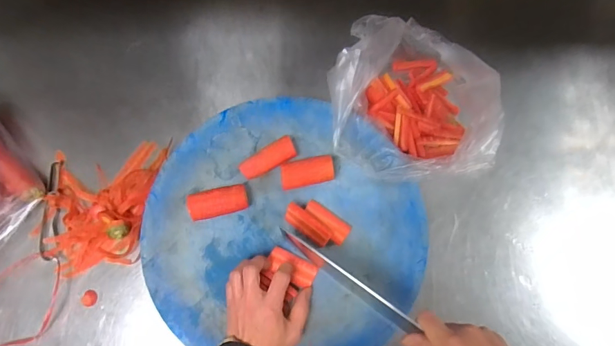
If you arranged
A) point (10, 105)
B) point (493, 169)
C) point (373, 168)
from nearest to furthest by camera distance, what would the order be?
point (373, 168) → point (493, 169) → point (10, 105)

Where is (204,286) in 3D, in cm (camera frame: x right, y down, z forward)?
(-14.3, 15.8, 55.7)

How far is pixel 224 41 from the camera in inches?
29.11

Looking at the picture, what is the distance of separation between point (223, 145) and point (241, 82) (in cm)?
16.0

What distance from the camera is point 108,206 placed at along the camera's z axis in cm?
63.5

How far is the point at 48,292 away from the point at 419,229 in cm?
56.8

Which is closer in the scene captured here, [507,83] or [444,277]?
[444,277]

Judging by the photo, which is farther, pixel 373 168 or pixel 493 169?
pixel 493 169

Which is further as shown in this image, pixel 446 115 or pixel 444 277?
pixel 446 115

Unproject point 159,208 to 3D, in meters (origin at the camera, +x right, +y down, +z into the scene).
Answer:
(-0.217, 0.052, 0.589)

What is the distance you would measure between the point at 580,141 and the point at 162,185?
27.20 inches

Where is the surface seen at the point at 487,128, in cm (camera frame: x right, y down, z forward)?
(24.6, -6.1, 54.6)

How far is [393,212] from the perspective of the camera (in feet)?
1.926

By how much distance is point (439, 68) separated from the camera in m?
0.722

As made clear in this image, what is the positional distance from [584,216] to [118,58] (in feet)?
3.040

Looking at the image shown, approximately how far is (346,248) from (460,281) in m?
0.196

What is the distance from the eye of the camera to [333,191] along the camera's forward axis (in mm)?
596

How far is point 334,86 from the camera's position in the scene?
0.577 metres

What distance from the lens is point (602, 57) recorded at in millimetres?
741

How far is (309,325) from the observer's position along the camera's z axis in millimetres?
533

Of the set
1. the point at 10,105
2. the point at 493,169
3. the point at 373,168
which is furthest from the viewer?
the point at 10,105

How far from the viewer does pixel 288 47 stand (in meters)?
0.734

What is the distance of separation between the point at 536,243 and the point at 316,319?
0.379 m
